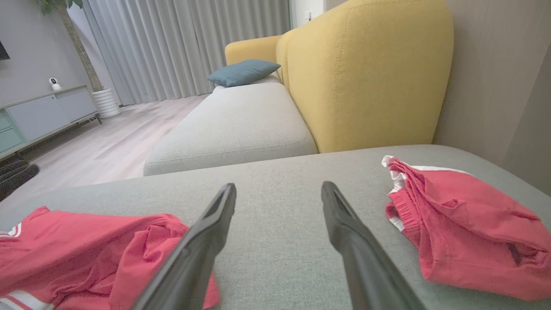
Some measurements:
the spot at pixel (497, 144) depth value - 43 cm.
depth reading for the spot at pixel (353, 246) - 7 cm.
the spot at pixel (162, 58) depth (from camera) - 331 cm.
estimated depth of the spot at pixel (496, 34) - 39 cm.
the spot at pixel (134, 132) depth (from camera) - 214 cm.
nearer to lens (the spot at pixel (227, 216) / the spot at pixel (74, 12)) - The spot at pixel (227, 216).
